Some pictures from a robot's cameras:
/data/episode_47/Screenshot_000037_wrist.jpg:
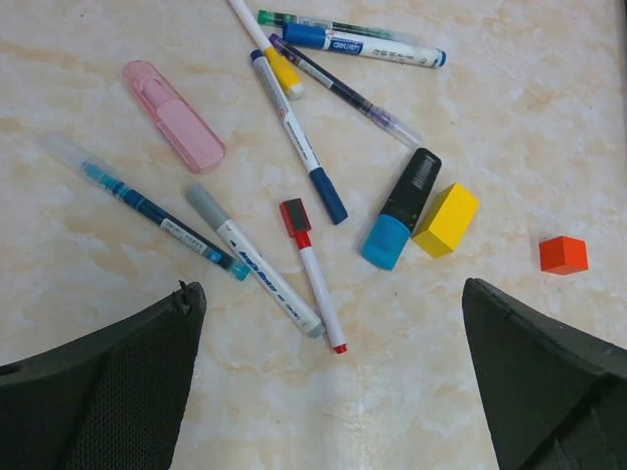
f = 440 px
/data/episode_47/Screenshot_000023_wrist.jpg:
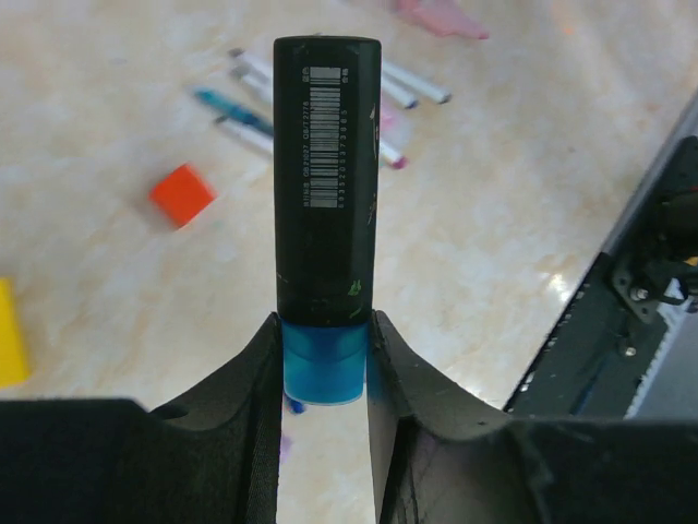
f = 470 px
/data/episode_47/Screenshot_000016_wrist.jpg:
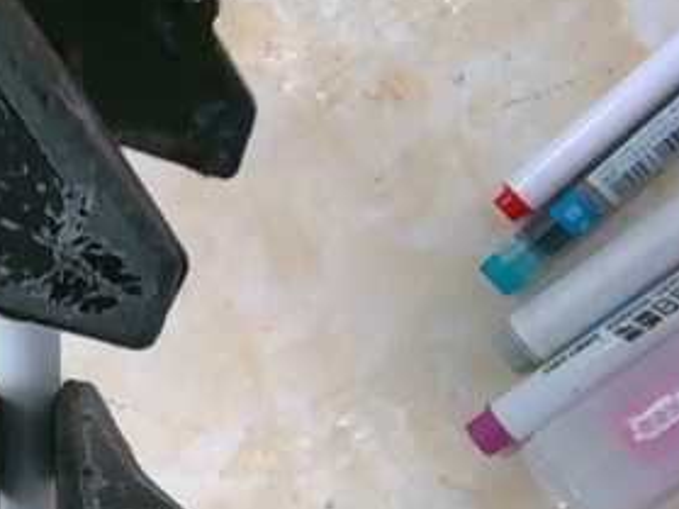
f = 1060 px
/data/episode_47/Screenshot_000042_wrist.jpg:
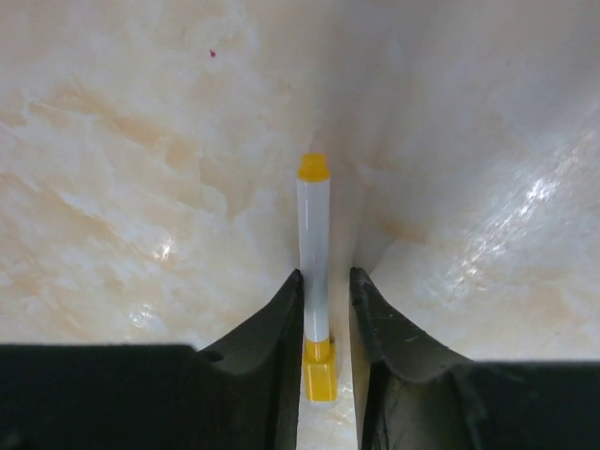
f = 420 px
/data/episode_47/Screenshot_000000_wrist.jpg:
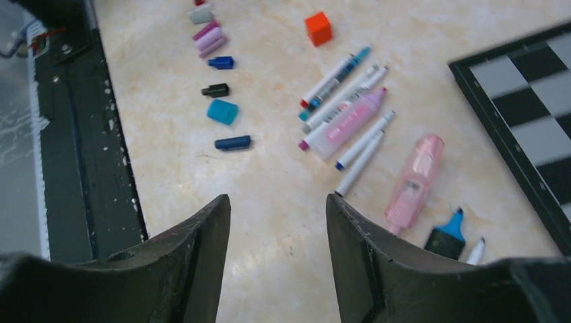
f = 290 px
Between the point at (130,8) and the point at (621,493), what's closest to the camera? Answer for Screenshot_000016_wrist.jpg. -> the point at (130,8)
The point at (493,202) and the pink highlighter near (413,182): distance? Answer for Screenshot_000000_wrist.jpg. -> 7.2 cm
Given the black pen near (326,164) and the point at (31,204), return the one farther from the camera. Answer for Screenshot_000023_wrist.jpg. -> the point at (31,204)
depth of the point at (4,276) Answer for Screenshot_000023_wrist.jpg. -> 23.0 cm
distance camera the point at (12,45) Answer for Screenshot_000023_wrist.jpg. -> 23.3 cm
